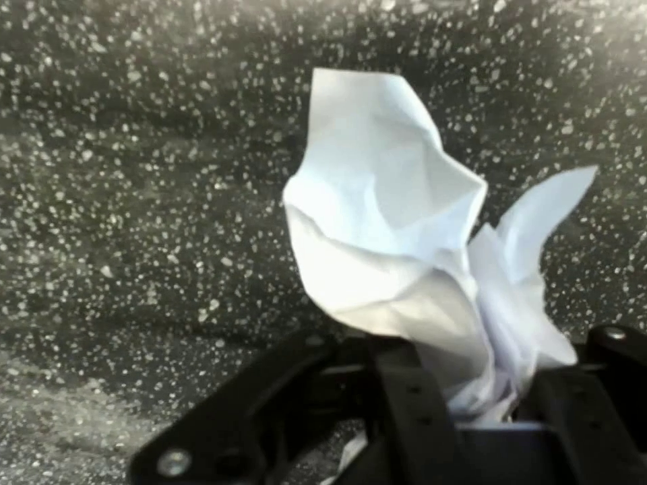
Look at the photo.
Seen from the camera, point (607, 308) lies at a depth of 178 mm.
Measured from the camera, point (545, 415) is 91 mm away.
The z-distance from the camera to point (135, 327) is 186 mm.
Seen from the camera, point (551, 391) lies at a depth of 95 mm.
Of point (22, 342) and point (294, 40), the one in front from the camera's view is point (294, 40).
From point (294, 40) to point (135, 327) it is 118 mm.
